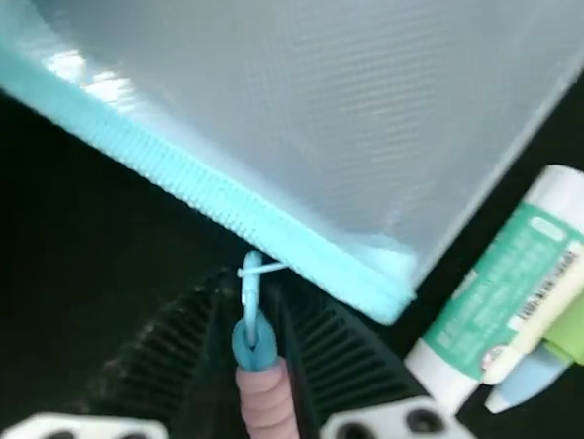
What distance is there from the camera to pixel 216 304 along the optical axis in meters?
0.11

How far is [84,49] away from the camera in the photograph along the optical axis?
0.12 m

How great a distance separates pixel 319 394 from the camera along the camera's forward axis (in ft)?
0.27

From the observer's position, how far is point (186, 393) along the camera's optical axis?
84mm

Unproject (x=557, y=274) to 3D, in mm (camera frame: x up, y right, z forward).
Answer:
(-14, 69, 118)

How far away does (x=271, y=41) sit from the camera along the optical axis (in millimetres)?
118

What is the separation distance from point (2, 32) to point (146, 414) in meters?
0.10

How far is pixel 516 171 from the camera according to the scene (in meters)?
0.13

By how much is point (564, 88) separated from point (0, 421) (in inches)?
7.67

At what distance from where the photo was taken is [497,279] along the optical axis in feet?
0.40

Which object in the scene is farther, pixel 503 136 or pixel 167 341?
pixel 503 136

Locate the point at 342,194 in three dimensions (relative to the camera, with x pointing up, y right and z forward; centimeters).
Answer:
(0.7, 1.4, 12.8)

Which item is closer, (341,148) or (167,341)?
(167,341)

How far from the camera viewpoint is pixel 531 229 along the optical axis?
4.70 inches

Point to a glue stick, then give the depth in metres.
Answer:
[510,286], 0.121 metres

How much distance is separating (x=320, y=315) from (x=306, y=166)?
0.04 meters

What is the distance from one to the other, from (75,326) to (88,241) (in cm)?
2.7
